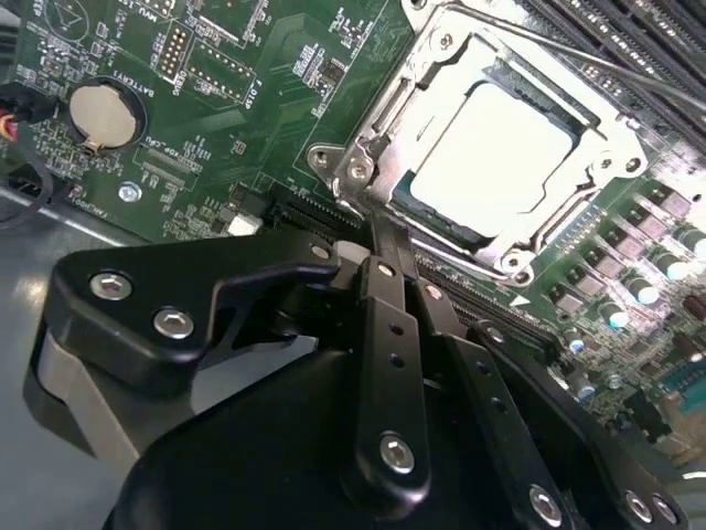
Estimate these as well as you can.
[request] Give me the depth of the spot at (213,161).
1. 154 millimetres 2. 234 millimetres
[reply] 1
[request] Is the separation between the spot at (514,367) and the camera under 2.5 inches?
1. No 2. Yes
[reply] 1
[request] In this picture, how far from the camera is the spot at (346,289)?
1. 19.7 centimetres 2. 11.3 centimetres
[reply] 2
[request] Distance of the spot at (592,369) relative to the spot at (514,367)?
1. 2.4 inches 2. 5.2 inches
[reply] 2
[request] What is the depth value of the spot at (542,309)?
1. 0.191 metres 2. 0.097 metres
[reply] 1
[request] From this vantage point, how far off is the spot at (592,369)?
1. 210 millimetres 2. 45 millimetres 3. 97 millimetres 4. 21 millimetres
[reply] 1
